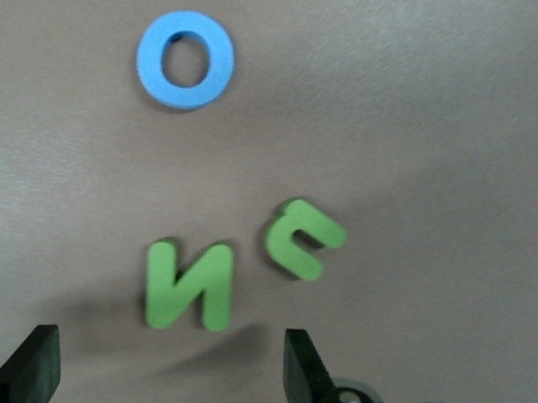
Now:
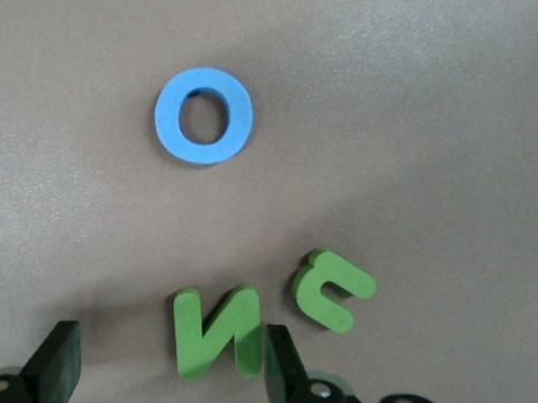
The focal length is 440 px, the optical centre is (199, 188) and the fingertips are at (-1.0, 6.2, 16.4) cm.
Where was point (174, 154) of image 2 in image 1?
[156, 97]
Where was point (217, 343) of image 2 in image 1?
[187, 295]
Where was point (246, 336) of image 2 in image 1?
[216, 289]
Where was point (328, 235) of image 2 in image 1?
[302, 185]
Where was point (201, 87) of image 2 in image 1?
[184, 31]
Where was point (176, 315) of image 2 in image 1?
[150, 265]
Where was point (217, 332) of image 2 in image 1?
[188, 284]
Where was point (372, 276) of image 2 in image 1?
[342, 225]
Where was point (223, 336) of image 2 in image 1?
[193, 289]
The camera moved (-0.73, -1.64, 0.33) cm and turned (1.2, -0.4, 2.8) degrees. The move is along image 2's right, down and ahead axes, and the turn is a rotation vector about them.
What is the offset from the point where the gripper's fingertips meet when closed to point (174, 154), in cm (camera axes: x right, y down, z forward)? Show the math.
Same point in image 1: (156, 97)
Lens distortion: small
Without the rotation = (156, 97) rotated by (-1.2, 0.4, -2.8) degrees = (155, 109)
Parallax in y = 109 - 154 = -45 px
Pixels from centre = 109 - 188 = -79 px
Depth = (focal length * move down - pixels from centre * move ahead) / parallax = (440 * (-1.64) - (-79) * 0.33) / (-45) = (-721.6 - (-26.07)) / (-45) = -695.53 / (-45) = 15.5 cm
Right of the camera = (x - centre x) * depth / focal length = (174 - 199) * 15.5 / 440 = -0.9 cm
Down from the camera = (y - centre y) * depth / focal length = (154 - 188) * 15.5 / 440 = -1.2 cm
Offset = (right, down, depth) - fingertips = (-0.9, -1.2, 15.5) - (-1.0, 6.2, 16.4) = (0.1, -7.4, -0.9) cm
If I closed now, would that point be between the fingertips? no
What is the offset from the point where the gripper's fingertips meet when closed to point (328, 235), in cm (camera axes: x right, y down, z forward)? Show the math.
Same point in image 1: (302, 185)
Lens distortion: small
Without the rotation = (302, 185) rotated by (-1.2, 0.4, -2.8) degrees = (305, 189)
Parallax in y = 189 - 235 = -46 px
Pixels from centre = 189 - 188 = 1 px
Depth = (focal length * move down - pixels from centre * move ahead) / parallax = (440 * (-1.64) - 1 * 0.33) / (-46) = (-721.6 - 0.33) / (-46) = -721.93 / (-46) = 15.7 cm
Right of the camera = (x - centre x) * depth / focal length = (328 - 199) * 15.7 / 440 = 4.6 cm
Down from the camera = (y - centre y) * depth / focal length = (235 - 188) * 15.7 / 440 = 1.7 cm
Offset = (right, down, depth) - fingertips = (4.6, 1.7, 15.7) - (-1.0, 6.2, 16.4) = (5.6, -4.5, -0.7) cm
If I closed now, would that point be between the fingertips? no
